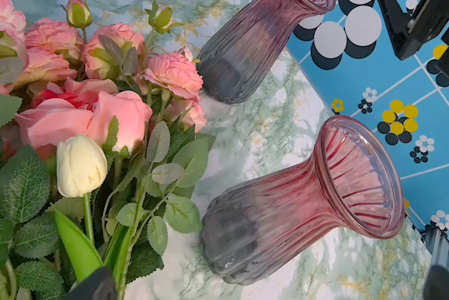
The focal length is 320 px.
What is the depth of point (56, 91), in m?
0.302
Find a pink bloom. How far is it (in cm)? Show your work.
Location: (171, 72)
Edge pixels: (150, 58), (202, 86)
Span in the image = √((202 − 150)² + (86 − 58)²) = 59 px
Physical span ≈ 6.3 cm
Distance from the camera = focal length × physical span / span in the image = 320 × 6.3 / 59 = 34.2 cm
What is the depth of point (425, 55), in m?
0.615
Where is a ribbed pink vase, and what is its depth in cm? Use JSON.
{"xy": [237, 55], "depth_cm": 44.7}
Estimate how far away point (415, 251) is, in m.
0.622
